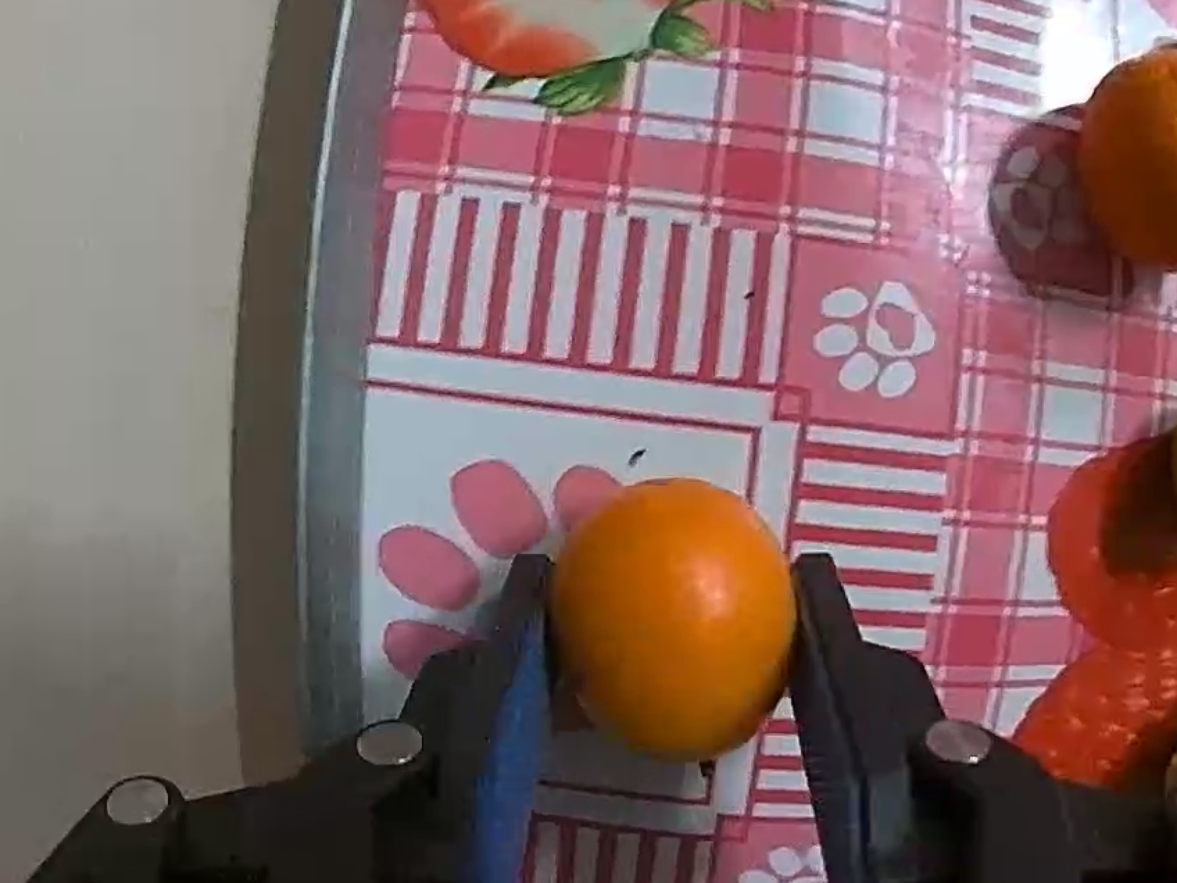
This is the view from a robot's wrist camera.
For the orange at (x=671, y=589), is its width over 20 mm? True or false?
True
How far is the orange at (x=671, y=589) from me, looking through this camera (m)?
0.100 m
